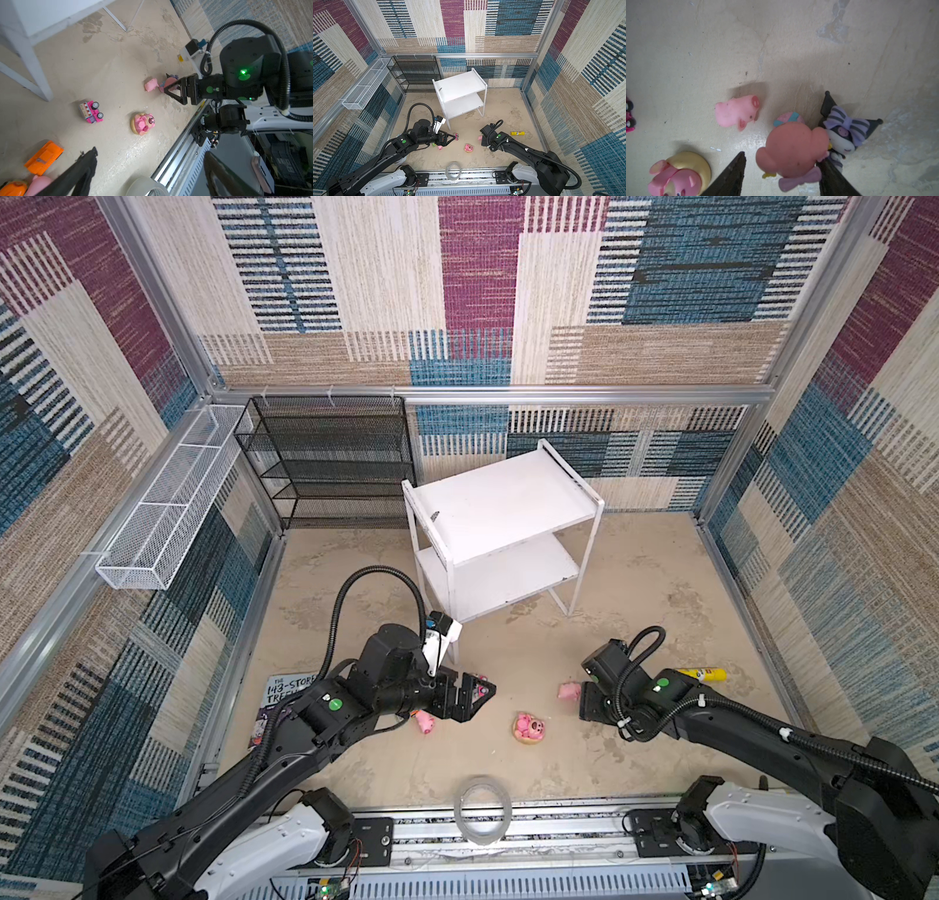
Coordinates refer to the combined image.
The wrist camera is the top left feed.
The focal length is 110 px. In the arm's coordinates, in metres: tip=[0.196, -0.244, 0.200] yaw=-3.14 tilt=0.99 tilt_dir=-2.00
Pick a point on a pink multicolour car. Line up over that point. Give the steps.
Pink multicolour car: at (91, 112)
Going straight down, the gripper lands at: (103, 149)
Error right in the image ≈ -0.039 m
Error up in the image ≈ 0.068 m
Image right, in the arm's axes = (cos(yaw), sin(yaw)) = (cos(-3.14), sin(-3.14)) = (-1.000, -0.002)
Image up, in the arm's axes = (-sin(yaw), cos(yaw)) = (0.002, -1.000)
Move = error right * image right + error up * image up = -0.039 * (-1.000, -0.002) + 0.068 * (0.002, -1.000) = (0.039, -0.068) m
Target = tip + move = (0.196, -0.244) + (0.039, -0.068) = (0.235, -0.312) m
Length of the move = sqrt(0.039^2 + (-0.068)^2) = 0.078 m
Lined up before moving (within 0.02 m)? 0.078 >= 0.02, so no
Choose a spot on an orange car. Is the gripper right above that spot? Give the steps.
Orange car: at (44, 158)
Going straight down, the gripper lands at: (103, 149)
Error right in the image ≈ -0.091 m
Error up in the image ≈ -0.007 m
Image right, in the arm's axes = (cos(yaw), sin(yaw)) = (cos(-3.14), sin(-3.14)) = (-1.000, -0.002)
Image up, in the arm's axes = (-sin(yaw), cos(yaw)) = (0.002, -1.000)
Move = error right * image right + error up * image up = -0.091 * (-1.000, -0.002) + (-0.007) * (0.002, -1.000) = (0.091, 0.007) m
Target = tip + move = (0.196, -0.244) + (0.091, 0.007) = (0.287, -0.237) m
Length of the move = sqrt(0.091^2 + 0.007^2) = 0.091 m
Lined up (within 0.02 m)? 0.091 >= 0.02, so no
